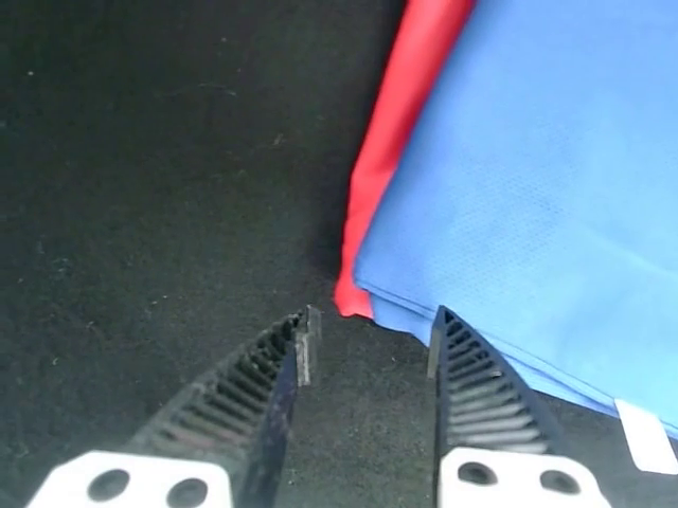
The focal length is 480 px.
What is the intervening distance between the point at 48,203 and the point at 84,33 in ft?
0.211

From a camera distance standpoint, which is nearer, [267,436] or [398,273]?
[267,436]

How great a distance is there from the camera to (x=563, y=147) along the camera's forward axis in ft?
0.498

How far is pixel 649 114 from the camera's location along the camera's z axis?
0.150 meters

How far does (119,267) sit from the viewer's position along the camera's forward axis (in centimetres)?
18.6

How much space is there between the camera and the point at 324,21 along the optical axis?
6.83 inches

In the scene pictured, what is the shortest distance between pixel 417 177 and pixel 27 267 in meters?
0.152

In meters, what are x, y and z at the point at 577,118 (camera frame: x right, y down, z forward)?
(0.076, -0.041, 0.151)

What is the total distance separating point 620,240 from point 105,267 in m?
0.182

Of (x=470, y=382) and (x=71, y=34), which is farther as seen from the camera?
(x=71, y=34)

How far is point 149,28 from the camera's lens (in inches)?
6.90

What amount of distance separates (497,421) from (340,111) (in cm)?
12.4

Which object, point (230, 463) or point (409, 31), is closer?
point (230, 463)

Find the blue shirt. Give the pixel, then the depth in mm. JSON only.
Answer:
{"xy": [530, 180], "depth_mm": 153}

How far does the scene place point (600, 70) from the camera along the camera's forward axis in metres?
0.150

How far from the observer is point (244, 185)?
181 millimetres

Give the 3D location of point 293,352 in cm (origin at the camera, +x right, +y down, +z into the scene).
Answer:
(-0.9, 2.5, 11.5)

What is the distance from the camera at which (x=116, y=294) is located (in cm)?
18.7

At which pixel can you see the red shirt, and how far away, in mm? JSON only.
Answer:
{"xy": [408, 118], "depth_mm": 170}
